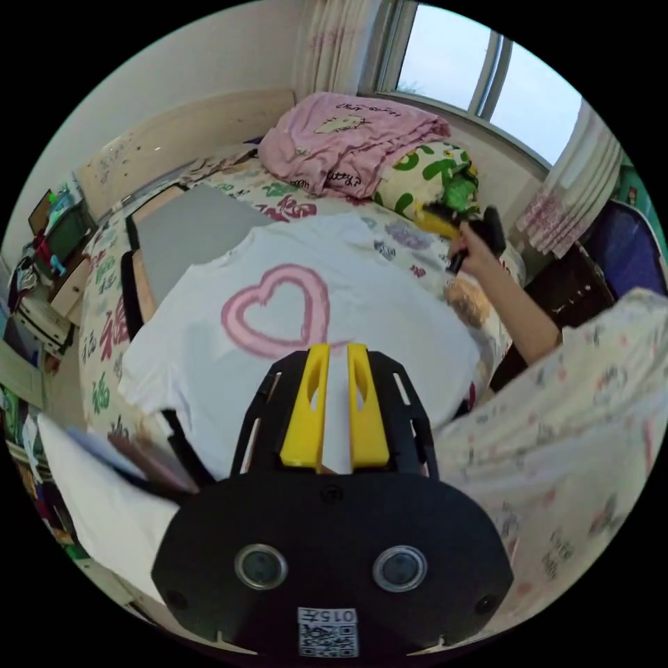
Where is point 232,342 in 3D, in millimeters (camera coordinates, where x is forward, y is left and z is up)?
(412, 239, -1)

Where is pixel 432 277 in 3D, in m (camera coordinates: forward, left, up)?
(0.597, -0.324, 0.218)

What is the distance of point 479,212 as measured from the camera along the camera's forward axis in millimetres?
936

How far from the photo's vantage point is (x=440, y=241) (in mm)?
713

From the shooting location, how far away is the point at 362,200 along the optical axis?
779mm

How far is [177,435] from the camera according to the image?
0.308m

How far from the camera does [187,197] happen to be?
0.721m

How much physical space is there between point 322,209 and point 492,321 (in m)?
0.781

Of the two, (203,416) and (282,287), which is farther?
(282,287)

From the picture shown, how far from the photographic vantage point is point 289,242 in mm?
568

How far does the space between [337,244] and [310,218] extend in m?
0.186

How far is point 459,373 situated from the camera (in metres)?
0.452

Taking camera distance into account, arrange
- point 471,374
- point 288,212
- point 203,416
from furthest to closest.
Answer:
point 288,212, point 471,374, point 203,416

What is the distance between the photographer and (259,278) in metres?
0.494

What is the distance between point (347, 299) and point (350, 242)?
9.99 inches

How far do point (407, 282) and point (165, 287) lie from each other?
2.504ft

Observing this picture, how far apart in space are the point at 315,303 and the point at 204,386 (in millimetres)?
324

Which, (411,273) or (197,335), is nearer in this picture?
(197,335)

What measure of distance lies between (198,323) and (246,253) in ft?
0.862

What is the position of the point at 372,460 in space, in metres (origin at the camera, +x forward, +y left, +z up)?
(0.061, -0.013, -0.042)

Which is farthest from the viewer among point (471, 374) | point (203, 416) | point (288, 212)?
point (288, 212)

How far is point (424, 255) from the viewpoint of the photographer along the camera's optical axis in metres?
0.645

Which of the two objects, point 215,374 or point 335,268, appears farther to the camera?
point 335,268
